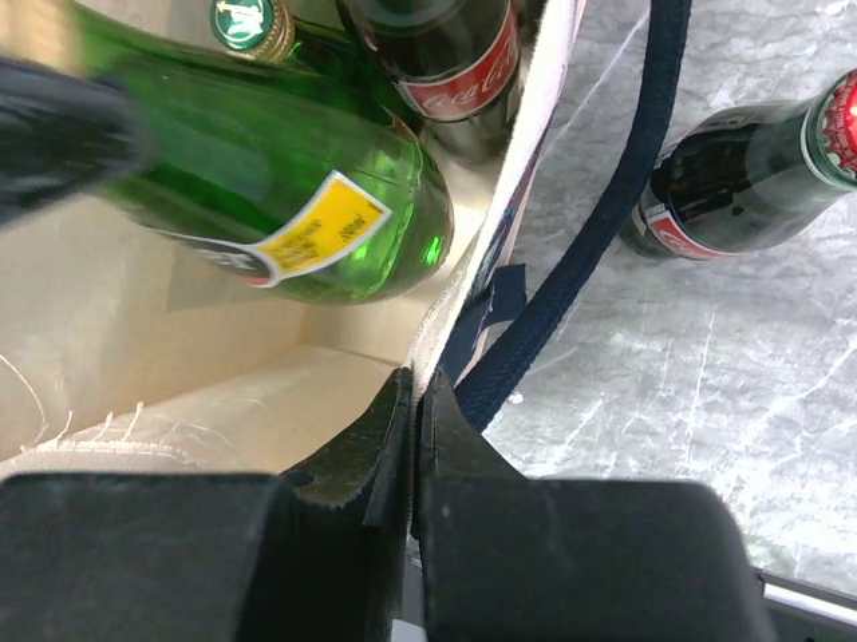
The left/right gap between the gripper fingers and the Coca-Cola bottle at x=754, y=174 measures 0.10 m to the right.
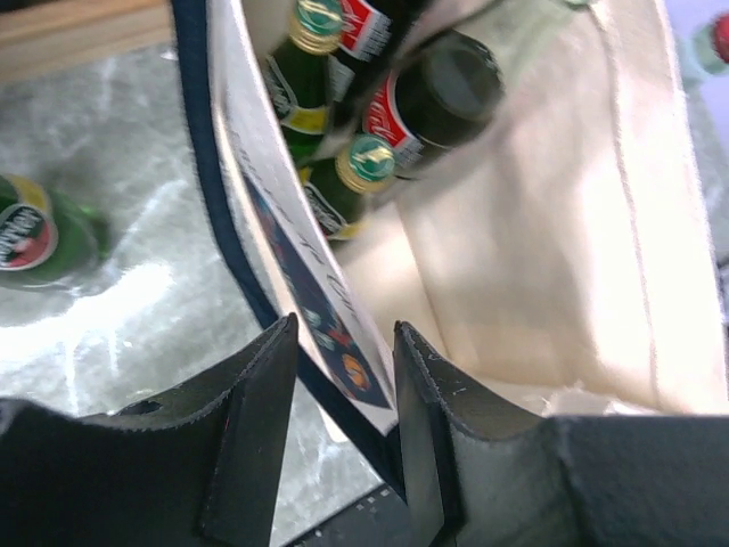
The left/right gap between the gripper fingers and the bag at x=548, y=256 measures 0.12 m to the right.
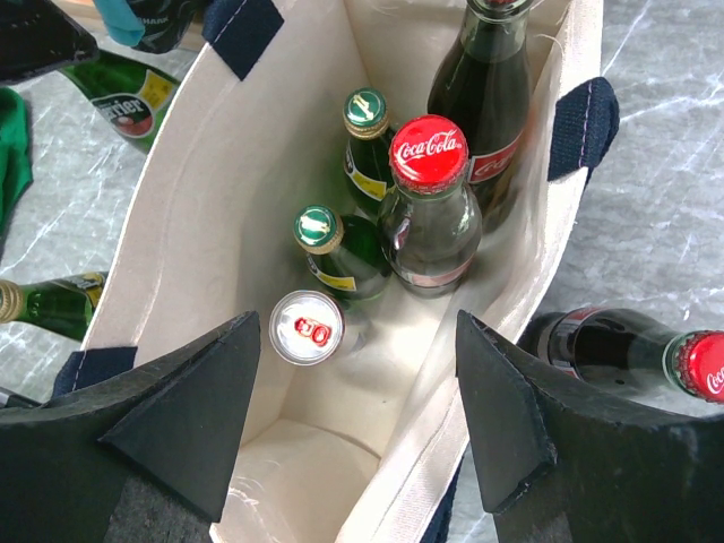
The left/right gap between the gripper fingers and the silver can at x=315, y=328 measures 0.03 m to the left.
